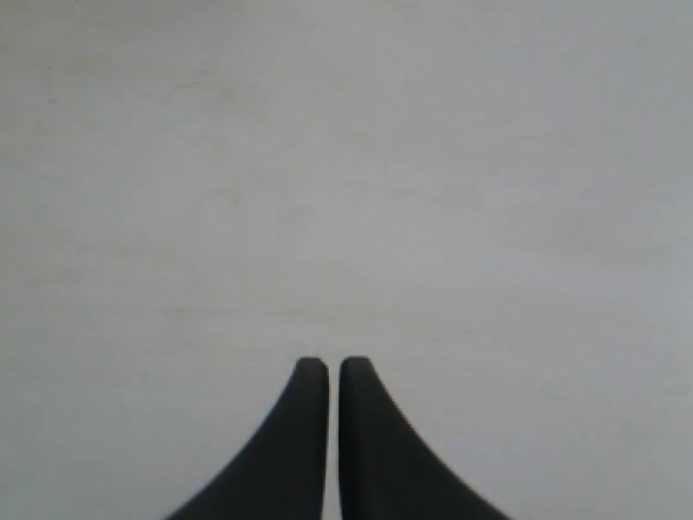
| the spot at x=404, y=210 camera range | 0.389 metres |
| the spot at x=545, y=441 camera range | 0.401 metres |
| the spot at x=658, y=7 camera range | 0.436 metres |
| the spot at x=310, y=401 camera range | 0.097 metres |
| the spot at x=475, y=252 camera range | 0.397 metres |
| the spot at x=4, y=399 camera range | 0.338 metres |
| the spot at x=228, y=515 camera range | 0.067 metres |
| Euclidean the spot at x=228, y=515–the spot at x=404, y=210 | 0.332 metres |
